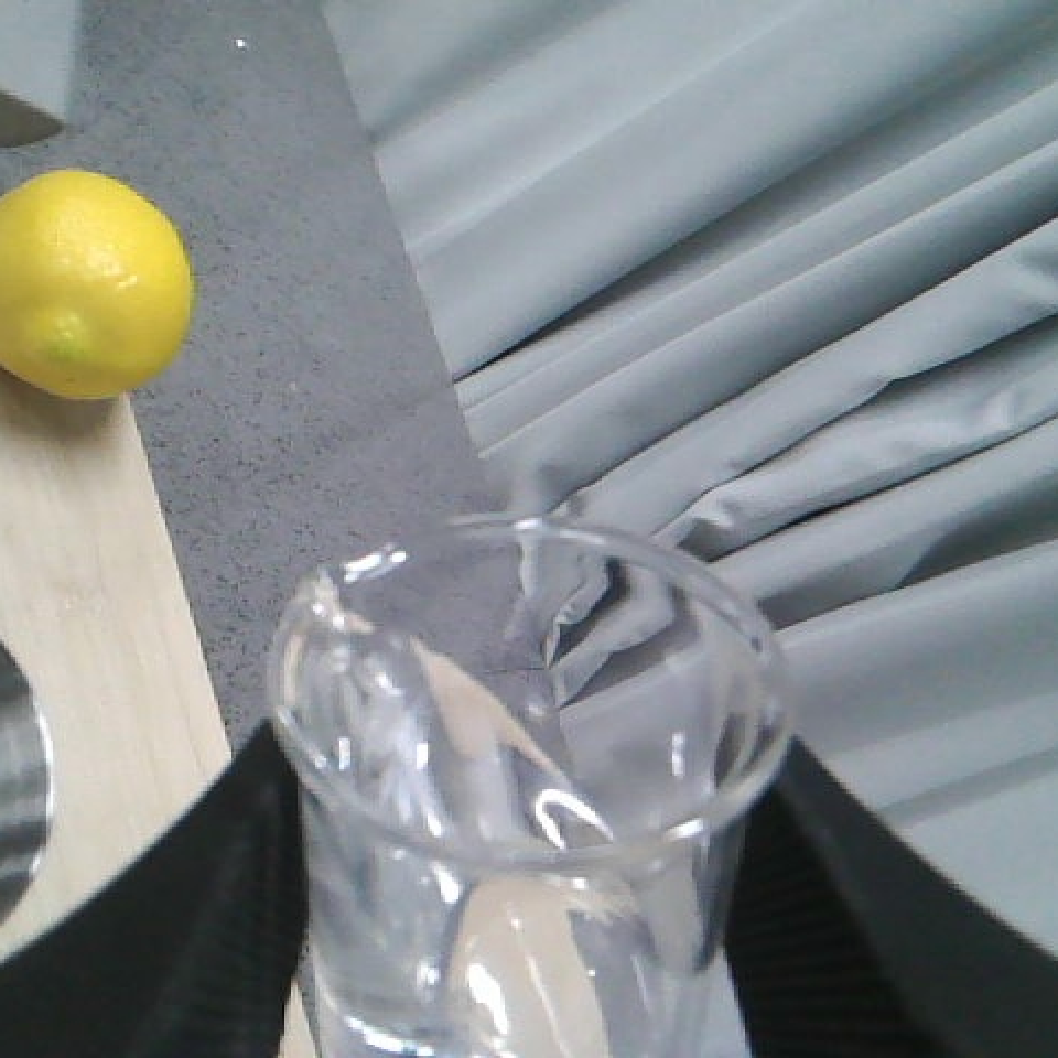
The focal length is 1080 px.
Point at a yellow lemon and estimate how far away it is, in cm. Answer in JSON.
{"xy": [78, 283], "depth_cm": 30.6}
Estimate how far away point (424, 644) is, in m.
0.119
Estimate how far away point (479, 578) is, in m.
0.116
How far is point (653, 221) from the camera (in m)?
0.680
